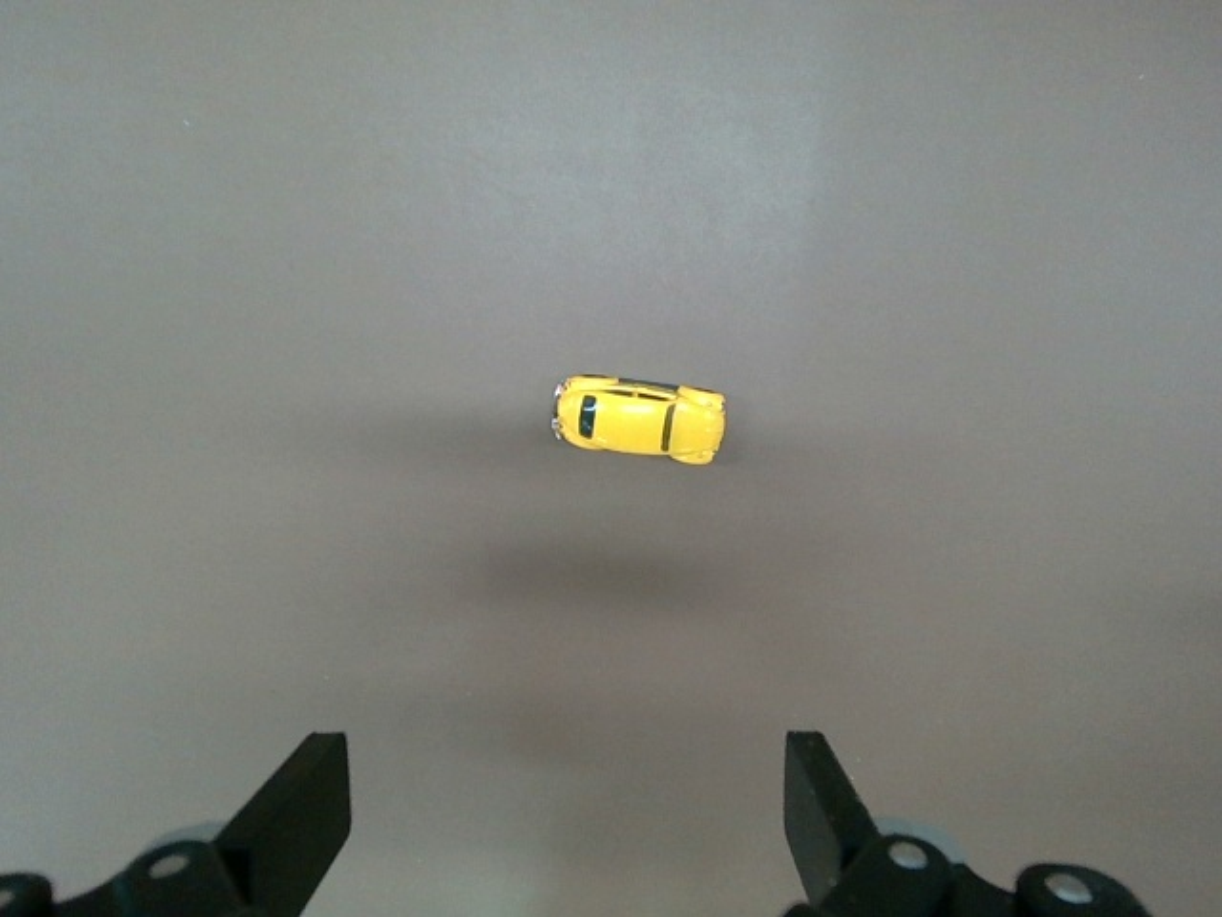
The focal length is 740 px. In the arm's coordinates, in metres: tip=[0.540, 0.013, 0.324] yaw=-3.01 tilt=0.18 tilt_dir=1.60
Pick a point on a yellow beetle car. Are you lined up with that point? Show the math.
Yellow beetle car: at (600, 411)
Where the gripper would land: (608, 438)
Error right in the image ≈ -0.005 m
Error up in the image ≈ 0.017 m
Image right, in the arm's axes = (cos(yaw), sin(yaw)) = (cos(-3.01), sin(-3.01)) = (-0.991, -0.131)
Image up, in the arm's axes = (-sin(yaw), cos(yaw)) = (0.131, -0.991)
Move = error right · image right + error up · image up = -0.005 · (-0.991, -0.131) + 0.017 · (0.131, -0.991) = (0.007, -0.016) m
New position = tip + move = (0.540, 0.013) + (0.007, -0.016) = (0.547, -0.003) m
Distance to move = √(0.007² + (-0.016)²) = 0.017 m
Lined up (within 0.02 m)? 0.017 < 0.02, so yes
